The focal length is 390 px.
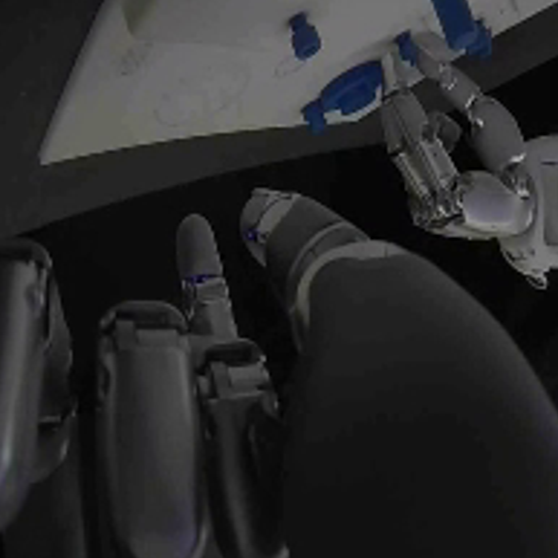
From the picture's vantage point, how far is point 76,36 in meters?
0.133

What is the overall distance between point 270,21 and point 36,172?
0.155 meters

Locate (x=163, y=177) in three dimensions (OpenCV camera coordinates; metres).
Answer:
(-0.106, -0.074, 0.344)

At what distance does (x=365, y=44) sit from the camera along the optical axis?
0.830ft

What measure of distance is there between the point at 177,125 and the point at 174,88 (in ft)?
0.163

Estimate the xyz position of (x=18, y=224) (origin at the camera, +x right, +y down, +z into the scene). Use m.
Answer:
(-0.193, -0.034, 0.253)

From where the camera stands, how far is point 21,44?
0.119 m

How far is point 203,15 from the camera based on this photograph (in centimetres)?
13.0

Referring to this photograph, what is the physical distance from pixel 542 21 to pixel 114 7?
1.533 ft

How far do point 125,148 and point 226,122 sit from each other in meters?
0.080

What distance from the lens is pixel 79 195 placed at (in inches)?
10.88

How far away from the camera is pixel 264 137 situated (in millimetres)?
378

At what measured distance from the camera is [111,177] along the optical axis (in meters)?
0.282

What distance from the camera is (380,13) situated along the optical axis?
19.7 cm

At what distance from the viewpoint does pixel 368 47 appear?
0.869 ft

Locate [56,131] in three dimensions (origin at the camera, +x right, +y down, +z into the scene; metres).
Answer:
(-0.112, -0.060, 0.174)
